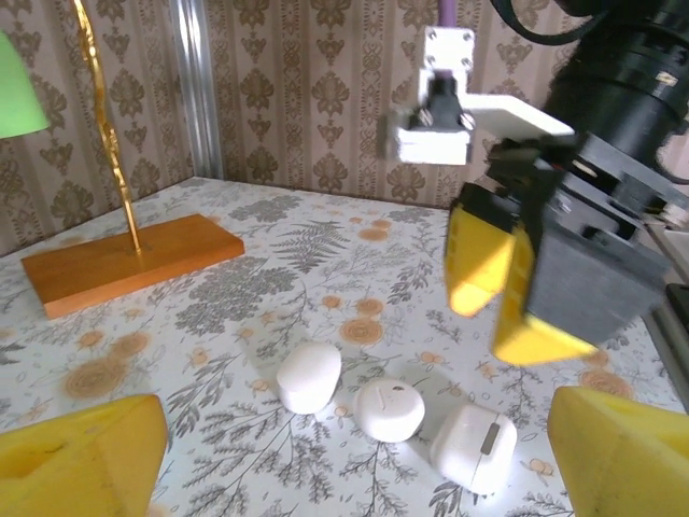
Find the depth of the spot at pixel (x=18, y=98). Maybe 30.7cm.
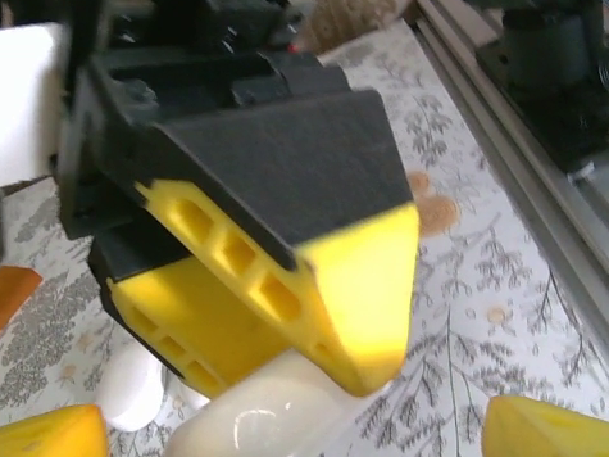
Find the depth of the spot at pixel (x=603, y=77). Maybe 35.0cm.
